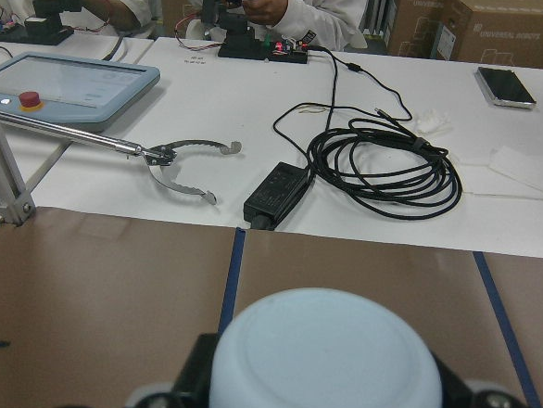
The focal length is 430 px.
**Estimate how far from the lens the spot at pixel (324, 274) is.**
0.400m

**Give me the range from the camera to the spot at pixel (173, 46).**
0.979m

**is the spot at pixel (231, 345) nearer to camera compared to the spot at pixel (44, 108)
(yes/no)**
yes

